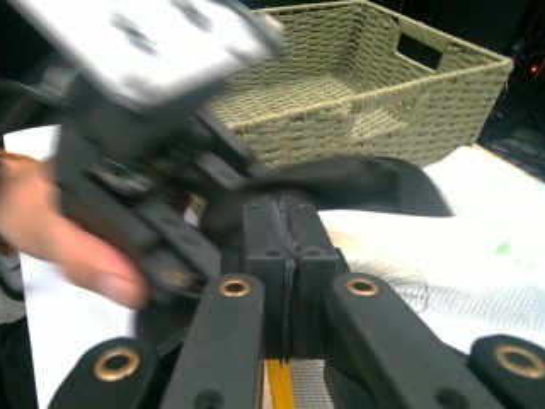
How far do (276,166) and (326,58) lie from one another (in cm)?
35.2

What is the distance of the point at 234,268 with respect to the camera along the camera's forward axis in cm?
8.9

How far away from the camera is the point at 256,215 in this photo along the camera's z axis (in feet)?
0.34

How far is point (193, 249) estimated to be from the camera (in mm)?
141

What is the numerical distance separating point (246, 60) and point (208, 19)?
0.057 feet

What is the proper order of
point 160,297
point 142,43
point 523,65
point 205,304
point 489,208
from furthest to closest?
1. point 523,65
2. point 489,208
3. point 160,297
4. point 142,43
5. point 205,304

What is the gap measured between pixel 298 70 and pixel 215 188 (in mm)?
480

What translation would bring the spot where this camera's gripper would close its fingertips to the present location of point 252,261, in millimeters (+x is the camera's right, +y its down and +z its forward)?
(-5, 6, -33)

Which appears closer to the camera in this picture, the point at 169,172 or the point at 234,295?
the point at 234,295

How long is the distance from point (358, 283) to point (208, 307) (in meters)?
0.03

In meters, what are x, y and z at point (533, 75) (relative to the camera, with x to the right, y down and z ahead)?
(1.118, -0.553, 1.668)

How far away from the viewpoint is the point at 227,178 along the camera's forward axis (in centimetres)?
16.7

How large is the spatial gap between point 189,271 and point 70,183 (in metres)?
0.06

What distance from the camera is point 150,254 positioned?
0.447 ft

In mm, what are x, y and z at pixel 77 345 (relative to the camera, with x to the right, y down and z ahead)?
(-145, 105, 263)

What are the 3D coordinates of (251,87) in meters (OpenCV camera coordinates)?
(-0.033, -0.179, 0.566)

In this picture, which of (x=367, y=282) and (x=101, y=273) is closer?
(x=367, y=282)

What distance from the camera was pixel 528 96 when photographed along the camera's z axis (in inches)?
67.56

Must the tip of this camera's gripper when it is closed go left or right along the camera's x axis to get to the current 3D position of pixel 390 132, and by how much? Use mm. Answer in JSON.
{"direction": "right", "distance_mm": 121}

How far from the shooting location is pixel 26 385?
29.1 centimetres

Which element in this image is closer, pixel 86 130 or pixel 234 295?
pixel 234 295

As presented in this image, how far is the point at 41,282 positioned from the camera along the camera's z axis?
0.980ft

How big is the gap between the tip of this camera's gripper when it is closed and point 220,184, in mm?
57

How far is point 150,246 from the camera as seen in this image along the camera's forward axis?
0.14 meters

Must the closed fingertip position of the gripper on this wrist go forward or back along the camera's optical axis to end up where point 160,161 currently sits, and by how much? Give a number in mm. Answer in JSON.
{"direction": "forward", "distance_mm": 31}

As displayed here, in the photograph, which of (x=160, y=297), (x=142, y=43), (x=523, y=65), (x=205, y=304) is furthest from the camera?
(x=523, y=65)

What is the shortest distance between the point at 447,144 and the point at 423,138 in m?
0.05
